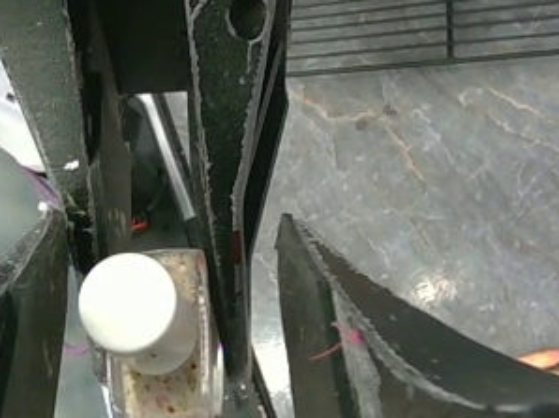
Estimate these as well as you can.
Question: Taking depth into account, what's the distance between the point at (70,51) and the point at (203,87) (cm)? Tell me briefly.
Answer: 2.7cm

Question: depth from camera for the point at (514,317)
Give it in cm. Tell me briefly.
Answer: About 57.0cm from the camera.

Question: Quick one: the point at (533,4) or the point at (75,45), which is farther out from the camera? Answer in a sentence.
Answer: I think the point at (533,4).

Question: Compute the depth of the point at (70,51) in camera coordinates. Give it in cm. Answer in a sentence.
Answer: The camera is 13.8cm from the point at (70,51).

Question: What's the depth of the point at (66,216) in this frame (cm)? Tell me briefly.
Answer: Depth: 15.1cm.

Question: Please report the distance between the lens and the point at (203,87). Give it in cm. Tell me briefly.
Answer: Estimated at 14.3cm.

